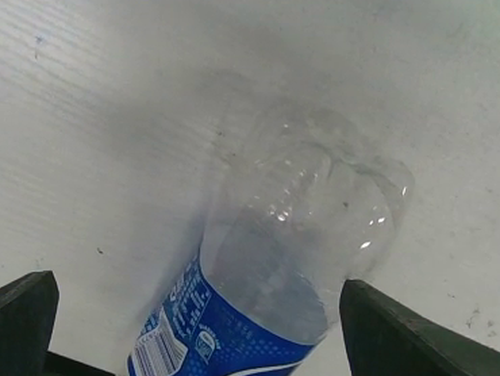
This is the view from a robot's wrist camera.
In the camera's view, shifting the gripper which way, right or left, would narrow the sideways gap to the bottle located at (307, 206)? Right.
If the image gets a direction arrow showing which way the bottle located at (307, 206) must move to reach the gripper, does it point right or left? Left.
